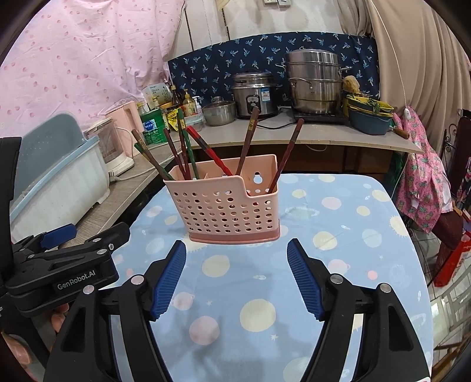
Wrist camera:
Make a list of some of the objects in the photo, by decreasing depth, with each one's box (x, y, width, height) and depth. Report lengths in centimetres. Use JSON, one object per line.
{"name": "sauce bottle", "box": [171, 85, 10, 21], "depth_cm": 104.4}
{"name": "sauce bottle", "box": [136, 102, 11, 14], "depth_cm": 91.7}
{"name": "silver cooking pot", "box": [202, 97, 34, 29], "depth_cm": 87.7}
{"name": "silver rice cooker", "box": [231, 72, 47, 46], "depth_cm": 81.2}
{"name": "green canister", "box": [140, 108, 26, 37], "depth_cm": 73.9}
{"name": "silver cooking pot", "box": [286, 49, 64, 65], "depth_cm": 62.3}
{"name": "blue plastic basin", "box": [349, 108, 43, 27], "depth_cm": 57.8}
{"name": "yellow plastic basket", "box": [346, 94, 48, 21], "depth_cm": 52.6}
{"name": "pink plastic basket", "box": [164, 155, 116, 89], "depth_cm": 29.8}
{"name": "chopstick", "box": [131, 129, 43, 52], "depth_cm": 28.7}
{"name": "chopstick", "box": [267, 118, 37, 76], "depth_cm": 27.1}
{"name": "chopstick", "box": [236, 106, 24, 69], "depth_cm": 26.2}
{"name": "chopstick", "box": [186, 126, 47, 50], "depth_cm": 21.6}

